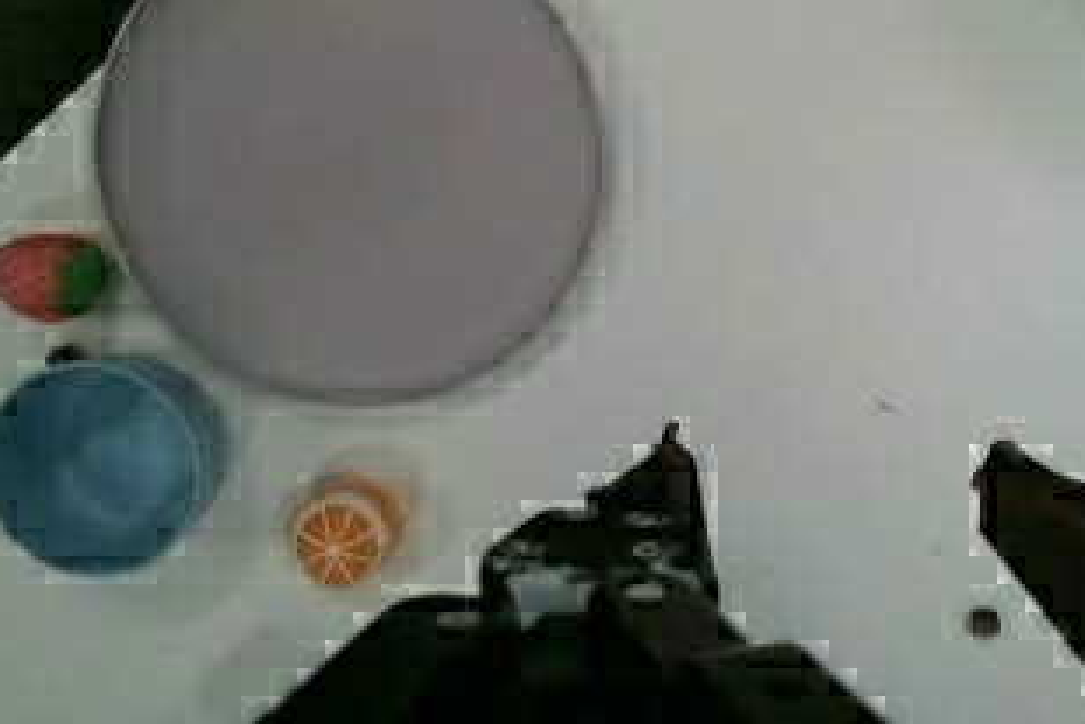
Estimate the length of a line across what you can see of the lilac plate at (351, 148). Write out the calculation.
Physical size ≈ 24.1 cm
Opposite edges: (96, 150), (603, 150)
Size in the image = 603 - 96 = 507 px
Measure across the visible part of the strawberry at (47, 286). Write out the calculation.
Physical size ≈ 4.1 cm
Opposite edges: (47, 236), (47, 323)
Size in the image = 323 - 236 = 87 px
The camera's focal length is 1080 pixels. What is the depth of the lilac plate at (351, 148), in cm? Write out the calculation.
Depth = focal length · physical size / size in the image = 1080 · 24.1 / 507 = 51.3 cm
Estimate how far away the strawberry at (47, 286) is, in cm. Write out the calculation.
Depth = focal length · physical size / size in the image = 1080 · 4.1 / 87 = 50.9 cm
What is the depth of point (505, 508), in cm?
52.8
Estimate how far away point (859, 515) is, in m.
0.527
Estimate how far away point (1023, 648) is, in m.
0.523
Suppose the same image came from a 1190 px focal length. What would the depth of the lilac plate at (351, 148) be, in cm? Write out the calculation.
Depth = focal length · physical size / size in the image = 1190 · 24.1 / 507 = 56.6 cm
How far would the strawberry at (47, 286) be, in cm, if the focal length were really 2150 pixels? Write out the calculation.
Depth = focal length · physical size / size in the image = 2150 · 4.1 / 87 = 101.3 cm
